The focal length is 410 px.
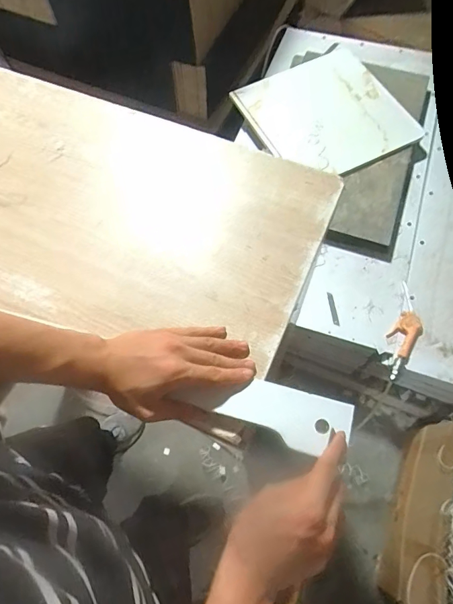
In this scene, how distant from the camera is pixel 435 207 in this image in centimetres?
121.0

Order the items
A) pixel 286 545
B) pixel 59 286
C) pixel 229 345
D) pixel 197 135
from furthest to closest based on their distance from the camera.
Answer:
pixel 197 135
pixel 59 286
pixel 229 345
pixel 286 545

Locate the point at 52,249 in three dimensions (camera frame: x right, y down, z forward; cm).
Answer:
(-23.2, -7.0, 54.2)

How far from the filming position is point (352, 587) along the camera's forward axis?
109.7 centimetres

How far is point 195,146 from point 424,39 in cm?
167.2

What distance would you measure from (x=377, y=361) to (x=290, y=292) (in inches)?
28.55

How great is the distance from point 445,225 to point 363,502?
0.840 metres

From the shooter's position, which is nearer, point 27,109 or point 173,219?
point 173,219

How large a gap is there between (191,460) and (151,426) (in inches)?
6.54

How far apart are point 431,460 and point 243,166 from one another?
868 mm

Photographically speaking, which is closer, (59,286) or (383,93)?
(59,286)

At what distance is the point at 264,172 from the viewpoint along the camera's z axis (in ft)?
1.881

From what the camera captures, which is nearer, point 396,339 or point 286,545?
point 286,545

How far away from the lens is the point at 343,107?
4.143ft

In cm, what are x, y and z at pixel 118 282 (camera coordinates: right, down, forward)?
(-13.8, -2.5, 51.8)

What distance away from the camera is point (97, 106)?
24.67 inches

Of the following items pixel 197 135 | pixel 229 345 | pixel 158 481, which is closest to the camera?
pixel 229 345

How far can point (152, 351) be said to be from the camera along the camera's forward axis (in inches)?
16.48

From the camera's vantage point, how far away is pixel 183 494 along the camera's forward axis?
4.040 feet

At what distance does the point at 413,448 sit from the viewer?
44.19 inches

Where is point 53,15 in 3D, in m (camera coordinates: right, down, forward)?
(-0.668, -1.107, 1.569)

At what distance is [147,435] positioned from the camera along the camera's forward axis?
1.312 metres

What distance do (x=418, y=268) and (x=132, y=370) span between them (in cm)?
95.3
